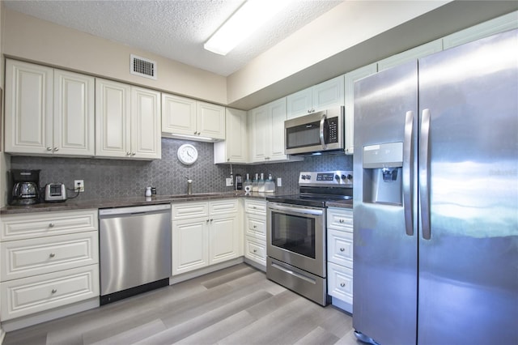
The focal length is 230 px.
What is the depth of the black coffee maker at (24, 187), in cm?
207.6
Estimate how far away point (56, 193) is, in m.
2.195
